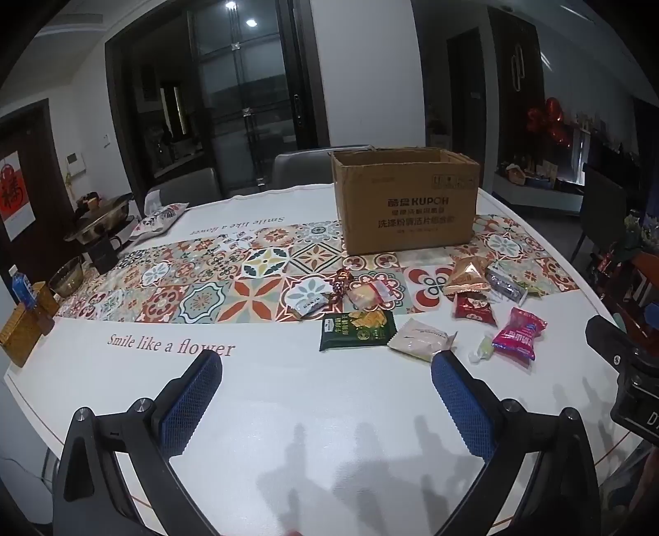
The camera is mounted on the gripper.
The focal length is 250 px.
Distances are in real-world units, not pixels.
### Checking: how far is point (319, 208) from point (485, 124)? No need to be exact.
Somewhere around 273 cm.

### Between point (230, 169) and point (273, 152), what's the distance? No need to be exact.
Somewhere around 35 cm.

### Roughly how far is point (484, 311) from point (242, 260) in the actual scene? No need to be exact.
My estimate is 41 cm.

### Are the camera and point (319, 208) less than 110 cm apart?
Yes.

### For point (242, 260) and point (484, 311), how much farther from the camera is the first? No need to be exact.
Around 19 cm deeper.

### Find the depth of point (225, 395). No need to be exact.
Point (225, 395) sits about 25 cm away.

### Which is closer to the camera if you compare point (485, 124) and point (230, 169)?
Point (230, 169) sits closer.

### From the camera, how far is point (273, 152)? No need to be exact.
It's about 153 cm away.

